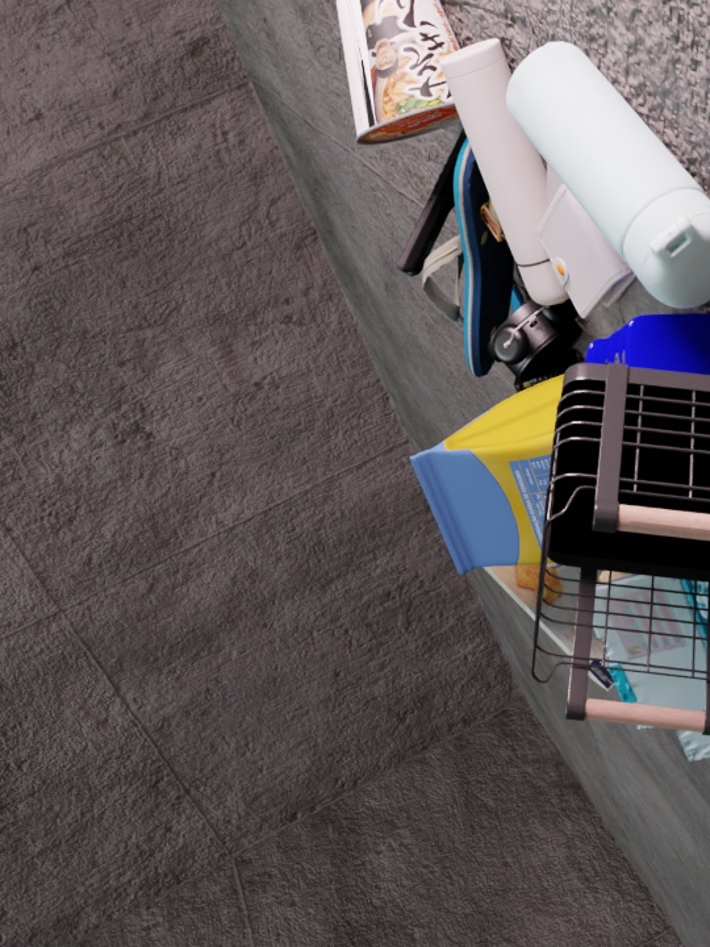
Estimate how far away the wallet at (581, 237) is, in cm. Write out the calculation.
Edge pixels: (547, 171), (628, 286)
Physical span parallel to the image plane ≈ 11.3 cm
Span in the image = √((628 − 547)² + (286 − 171)²) = 141 px
Focal length ≈ 1210 px
Depth = focal length × physical span ÷ span in the image = 1210 × 11.3 ÷ 141 = 97.0 cm
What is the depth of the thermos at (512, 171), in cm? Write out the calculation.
Edge pixels: (467, 46), (559, 303)
Physical span parallel to the image plane ≈ 23.3 cm
Span in the image = √((559 − 467)² + (303 − 46)²) = 273 px
Depth = focal length × physical span ÷ span in the image = 1210 × 23.3 ÷ 273 = 103.3 cm
